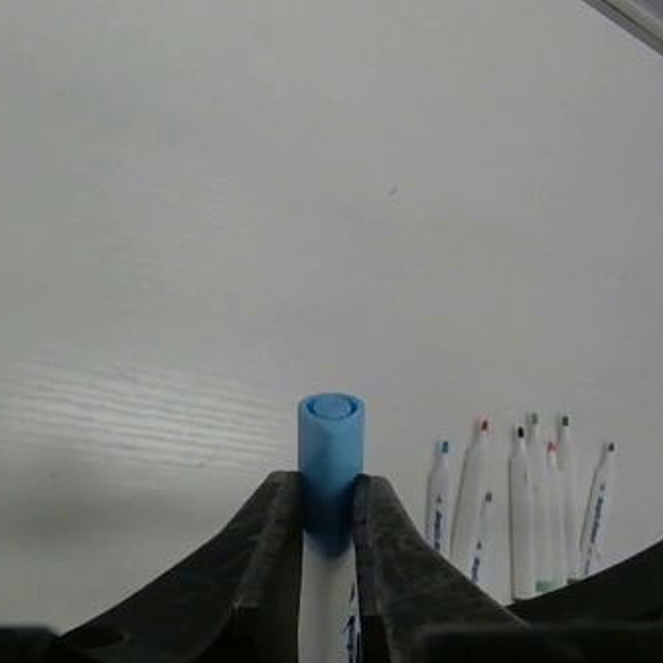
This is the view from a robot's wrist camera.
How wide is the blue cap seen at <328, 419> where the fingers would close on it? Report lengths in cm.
1.1 centimeters

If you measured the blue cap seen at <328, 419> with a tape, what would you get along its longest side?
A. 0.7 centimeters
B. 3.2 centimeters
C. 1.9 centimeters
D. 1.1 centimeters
B

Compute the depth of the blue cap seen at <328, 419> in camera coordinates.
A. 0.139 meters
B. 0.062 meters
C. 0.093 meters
A

